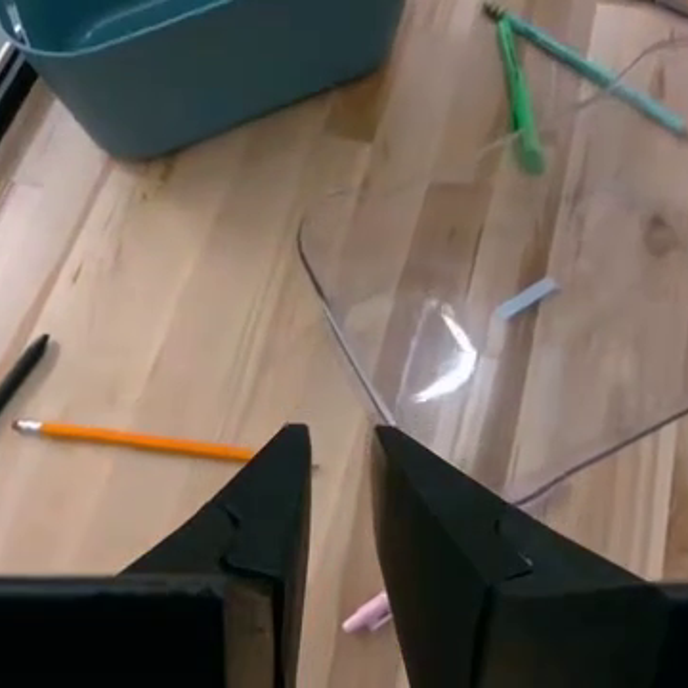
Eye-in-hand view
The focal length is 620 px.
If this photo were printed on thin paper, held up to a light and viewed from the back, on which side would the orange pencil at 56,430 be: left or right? right
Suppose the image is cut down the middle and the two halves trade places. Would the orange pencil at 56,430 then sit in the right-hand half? yes
